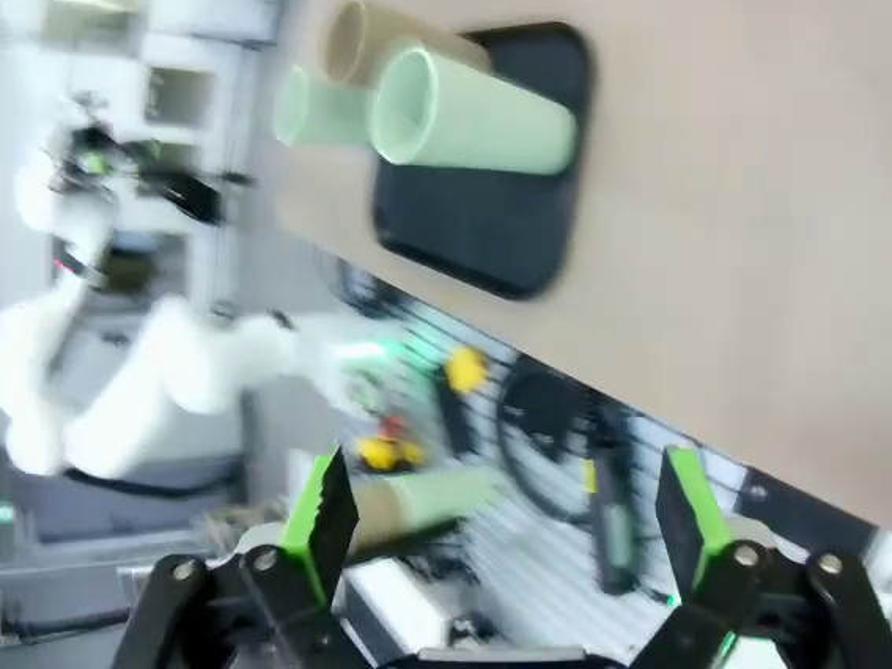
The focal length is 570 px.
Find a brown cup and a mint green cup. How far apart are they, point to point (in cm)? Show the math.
Brown cup: pixel (367, 30), depth ≈ 45.2 cm
Mint green cup: pixel (439, 110), depth ≈ 37.6 cm
Difference in the image plane ≈ 13.1 cm
Depth difference = 45.2 - 37.6 = 7.6 cm
Distance = √(difference in the image plane² + depth difference²) = √(13.1² + 7.6²) = 15.1 cm
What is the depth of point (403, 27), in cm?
48.0
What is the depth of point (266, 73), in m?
3.602
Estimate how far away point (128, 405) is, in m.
0.750
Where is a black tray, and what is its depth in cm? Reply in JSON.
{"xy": [493, 229], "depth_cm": 57.2}
